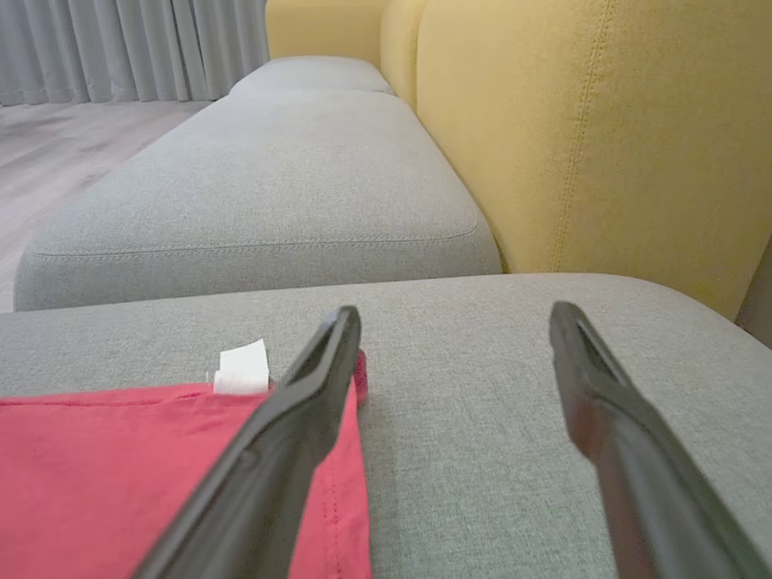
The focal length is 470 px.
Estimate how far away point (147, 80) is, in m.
3.078
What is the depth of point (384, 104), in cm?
120.0
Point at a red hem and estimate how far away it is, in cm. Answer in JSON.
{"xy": [75, 474], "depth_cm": 19.2}
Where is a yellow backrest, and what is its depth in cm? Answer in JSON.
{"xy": [620, 92], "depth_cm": 44.8}
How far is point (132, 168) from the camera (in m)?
0.655
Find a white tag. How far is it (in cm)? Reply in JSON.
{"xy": [242, 369], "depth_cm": 25.8}
